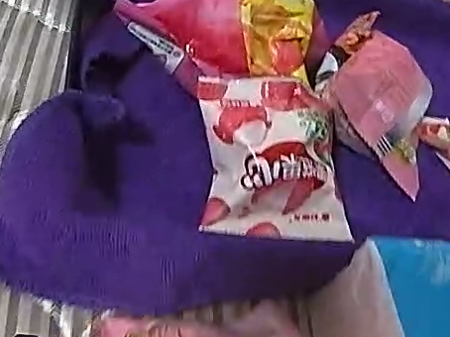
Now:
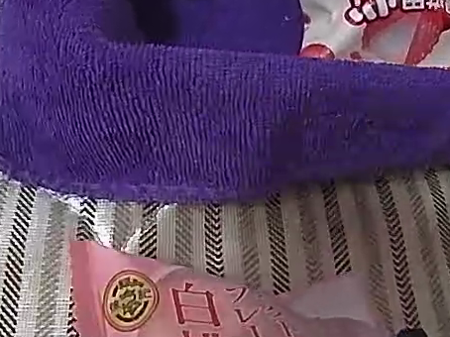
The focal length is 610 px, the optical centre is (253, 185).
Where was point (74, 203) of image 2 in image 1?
[47, 305]
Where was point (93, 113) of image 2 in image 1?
[65, 256]
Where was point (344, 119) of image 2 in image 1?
[227, 270]
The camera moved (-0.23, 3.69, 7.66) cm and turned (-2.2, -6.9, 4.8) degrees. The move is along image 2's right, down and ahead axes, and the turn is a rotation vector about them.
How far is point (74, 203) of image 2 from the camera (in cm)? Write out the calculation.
In image 1: (47, 305)
Lens distortion: too large to triangulate
Depth ≈ 14.7 cm
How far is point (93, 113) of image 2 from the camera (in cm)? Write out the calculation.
In image 1: (65, 256)
Lens distortion: too large to triangulate
Depth ≈ 13.3 cm
